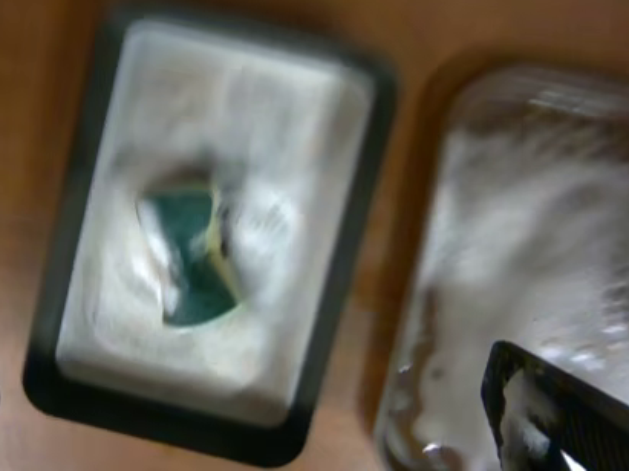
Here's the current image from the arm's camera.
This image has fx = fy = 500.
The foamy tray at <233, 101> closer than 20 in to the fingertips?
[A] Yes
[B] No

[A]

